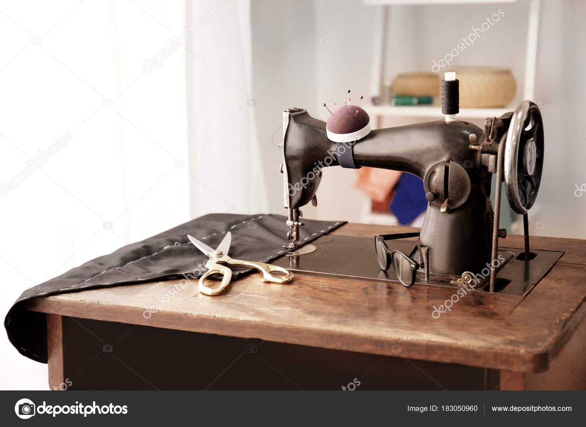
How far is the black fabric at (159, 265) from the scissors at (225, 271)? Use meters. 0.14 meters
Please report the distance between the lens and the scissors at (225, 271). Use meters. 1.53 meters
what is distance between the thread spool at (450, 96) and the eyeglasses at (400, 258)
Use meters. 0.26 meters
